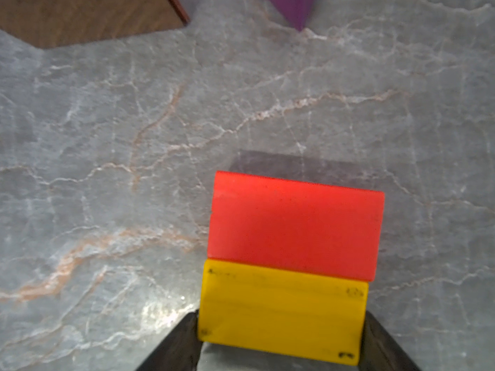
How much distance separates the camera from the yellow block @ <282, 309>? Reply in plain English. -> In camera coordinates, the yellow block @ <282, 309> has a depth of 8.2 centimetres.
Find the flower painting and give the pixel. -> I don't see the flower painting anywhere in the frame.
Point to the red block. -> <297, 225>
